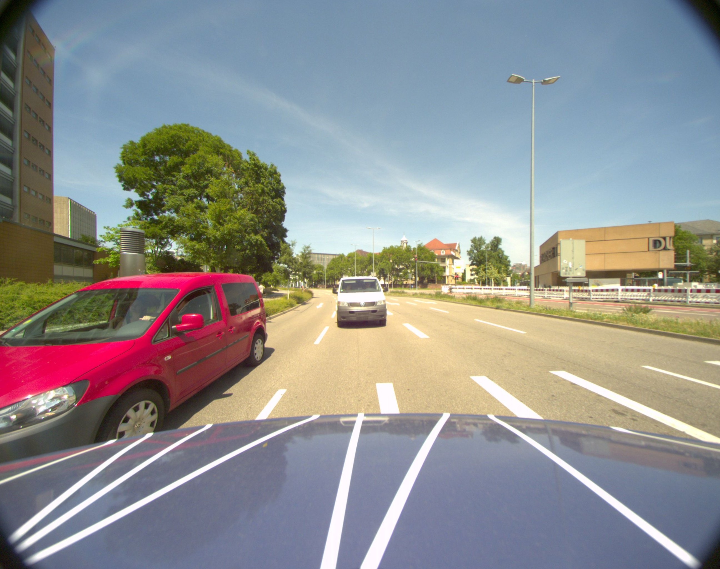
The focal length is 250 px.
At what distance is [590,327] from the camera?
8.55 m

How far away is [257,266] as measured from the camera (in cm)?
3342

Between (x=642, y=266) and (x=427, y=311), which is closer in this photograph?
(x=427, y=311)

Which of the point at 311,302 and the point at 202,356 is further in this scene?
the point at 311,302

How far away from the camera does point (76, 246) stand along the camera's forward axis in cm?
1982

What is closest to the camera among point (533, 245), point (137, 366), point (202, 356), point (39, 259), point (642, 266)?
point (137, 366)

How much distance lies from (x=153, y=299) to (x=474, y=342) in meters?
6.90

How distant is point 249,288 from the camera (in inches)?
203

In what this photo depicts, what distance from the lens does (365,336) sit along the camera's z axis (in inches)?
326

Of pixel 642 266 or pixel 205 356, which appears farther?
pixel 642 266

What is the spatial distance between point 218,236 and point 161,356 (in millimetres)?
6971

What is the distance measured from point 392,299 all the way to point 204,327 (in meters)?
23.6

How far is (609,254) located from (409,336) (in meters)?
32.2

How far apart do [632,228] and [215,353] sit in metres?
38.8

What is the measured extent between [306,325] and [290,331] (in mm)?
1369

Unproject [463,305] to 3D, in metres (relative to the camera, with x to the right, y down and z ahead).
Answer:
(7.25, 1.31, 17.96)

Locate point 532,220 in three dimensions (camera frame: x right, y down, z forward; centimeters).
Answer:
(893, -346, 1316)

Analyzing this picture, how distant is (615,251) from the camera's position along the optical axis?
88.9 feet

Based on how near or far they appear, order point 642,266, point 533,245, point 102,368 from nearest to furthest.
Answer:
point 102,368, point 533,245, point 642,266

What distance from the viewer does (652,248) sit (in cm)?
2606

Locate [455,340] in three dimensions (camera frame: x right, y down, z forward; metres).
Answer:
(2.74, 1.54, 7.32)

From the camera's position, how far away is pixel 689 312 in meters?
12.7

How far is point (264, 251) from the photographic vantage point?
27567 millimetres
